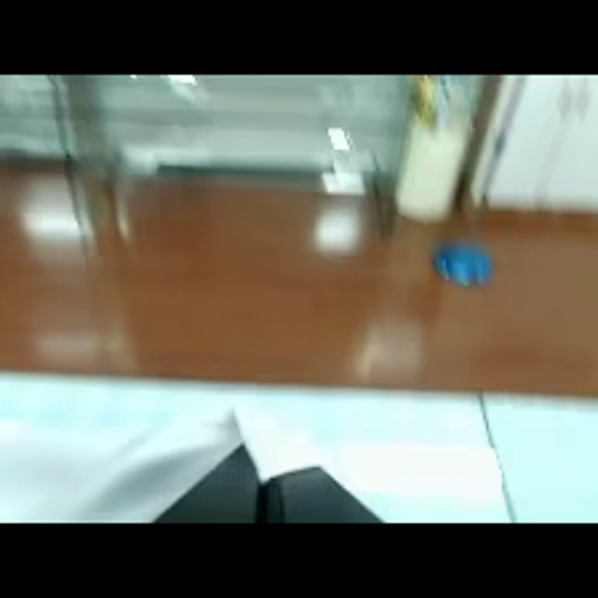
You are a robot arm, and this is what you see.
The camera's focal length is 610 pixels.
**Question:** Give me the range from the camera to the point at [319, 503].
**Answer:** 141 mm.

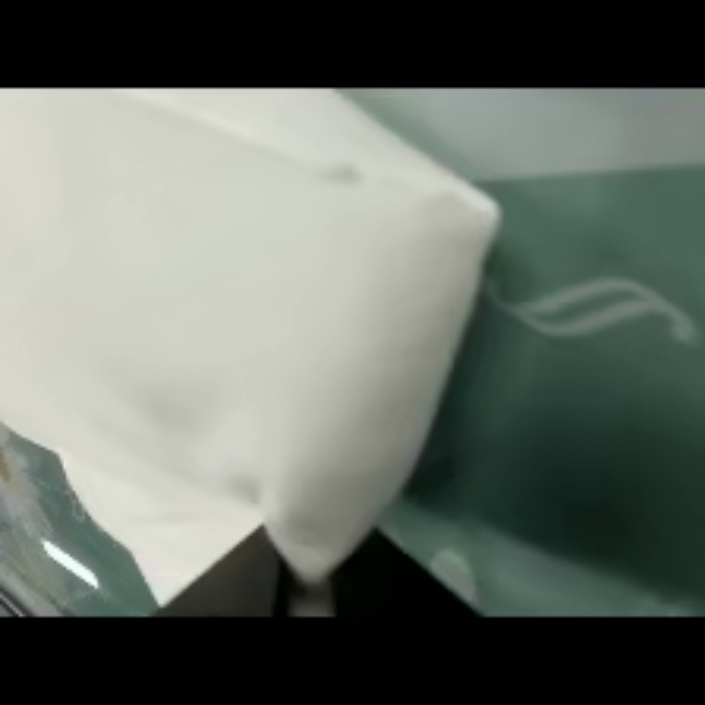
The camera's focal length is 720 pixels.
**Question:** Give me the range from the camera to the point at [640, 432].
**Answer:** 109 mm.

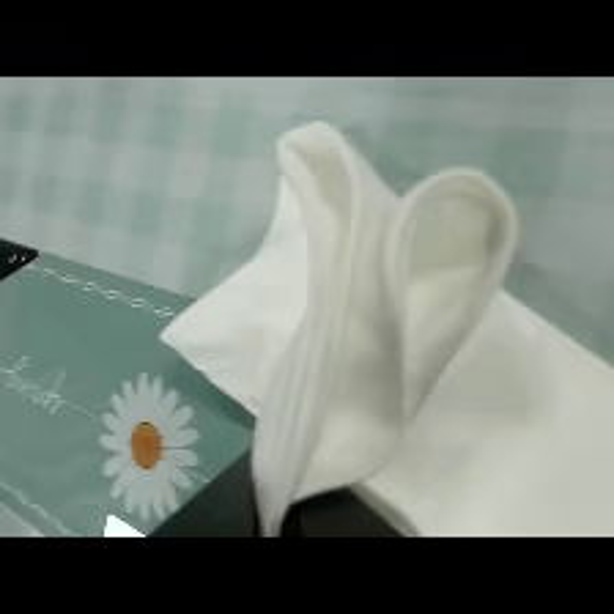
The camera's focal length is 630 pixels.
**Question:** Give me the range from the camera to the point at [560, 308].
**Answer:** 349 mm.

